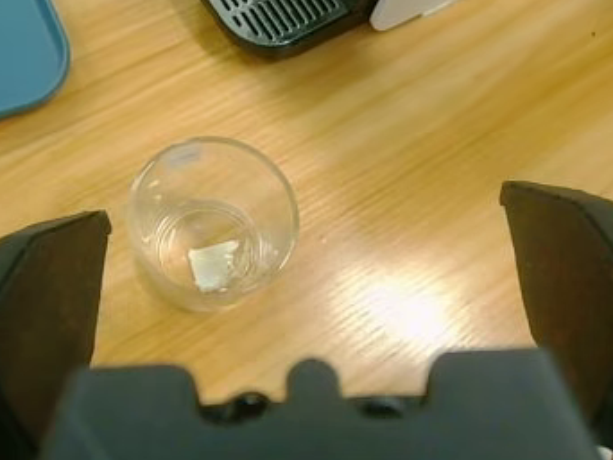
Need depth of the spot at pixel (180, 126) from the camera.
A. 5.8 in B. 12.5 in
B. 12.5 in
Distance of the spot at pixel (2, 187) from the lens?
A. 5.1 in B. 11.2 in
B. 11.2 in
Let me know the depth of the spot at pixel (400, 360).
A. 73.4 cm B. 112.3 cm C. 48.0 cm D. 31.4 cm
D. 31.4 cm
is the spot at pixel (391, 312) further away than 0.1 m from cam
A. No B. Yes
B. Yes
